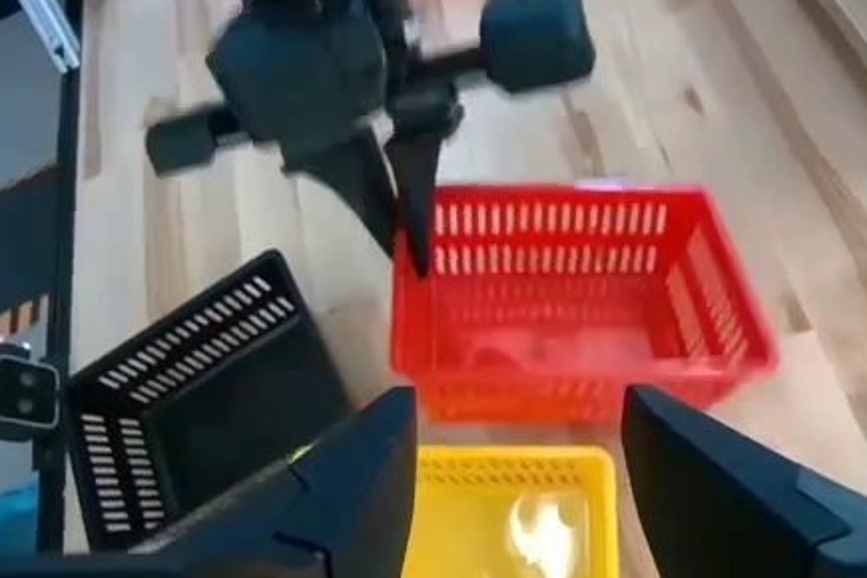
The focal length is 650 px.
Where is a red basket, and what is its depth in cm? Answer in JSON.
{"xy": [578, 305], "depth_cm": 35.3}
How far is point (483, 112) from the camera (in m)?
0.43
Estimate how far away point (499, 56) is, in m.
0.22
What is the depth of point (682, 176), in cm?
37.7
